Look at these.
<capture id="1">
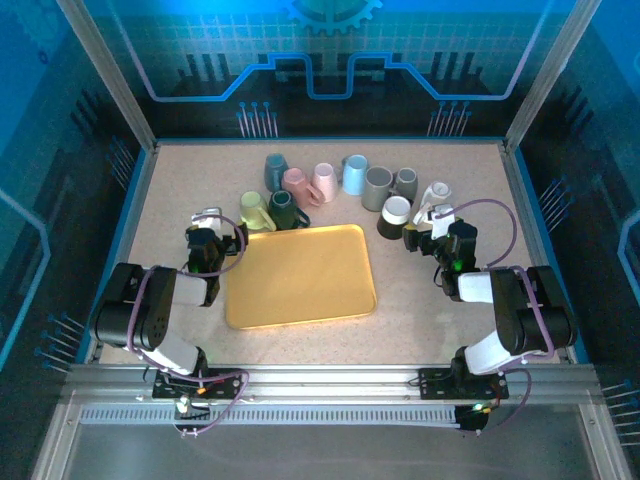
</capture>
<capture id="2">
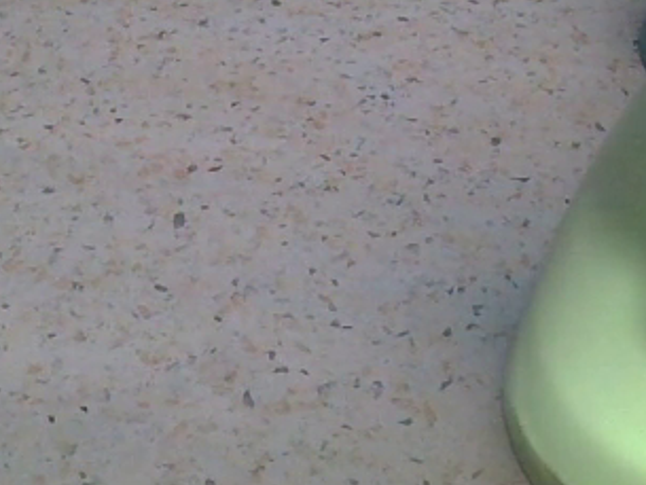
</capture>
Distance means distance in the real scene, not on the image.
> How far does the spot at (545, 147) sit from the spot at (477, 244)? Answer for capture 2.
~4.6 cm
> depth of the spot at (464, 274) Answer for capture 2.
Around 21.0 cm.
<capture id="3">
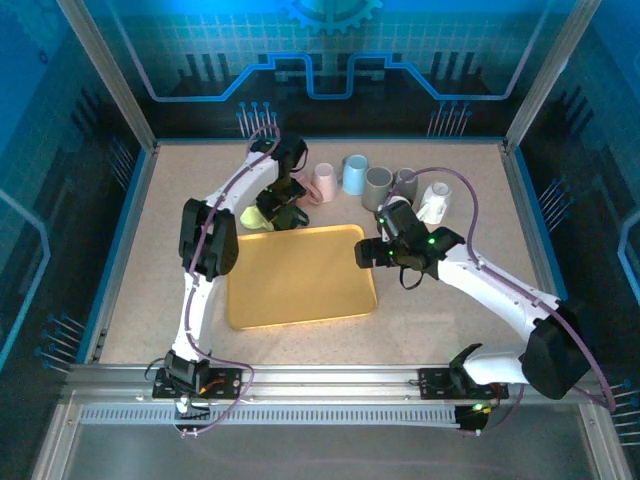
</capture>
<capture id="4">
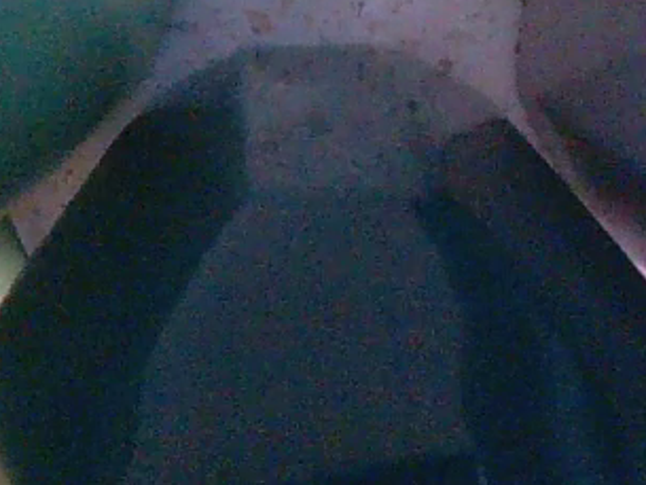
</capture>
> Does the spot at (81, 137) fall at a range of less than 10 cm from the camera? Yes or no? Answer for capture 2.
No.
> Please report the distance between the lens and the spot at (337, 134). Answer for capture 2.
Estimated at 24.3 cm.
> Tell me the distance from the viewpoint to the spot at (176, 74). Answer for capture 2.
The spot at (176, 74) sits about 25.9 cm away.
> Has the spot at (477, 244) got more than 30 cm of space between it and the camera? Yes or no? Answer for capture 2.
No.
